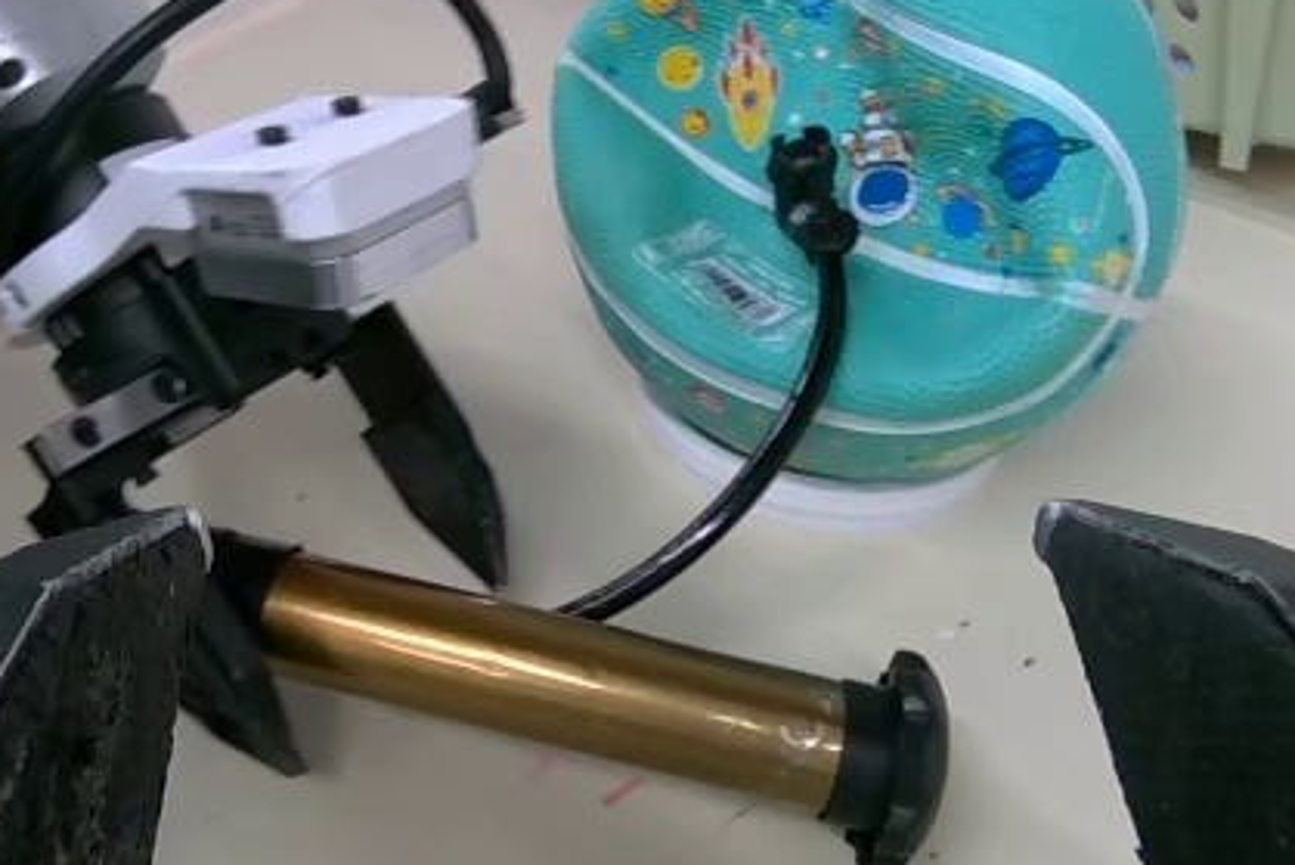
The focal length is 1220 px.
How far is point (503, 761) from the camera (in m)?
0.272
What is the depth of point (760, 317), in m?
0.305
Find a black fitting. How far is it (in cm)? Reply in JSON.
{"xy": [884, 804], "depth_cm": 24.8}
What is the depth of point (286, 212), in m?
0.203
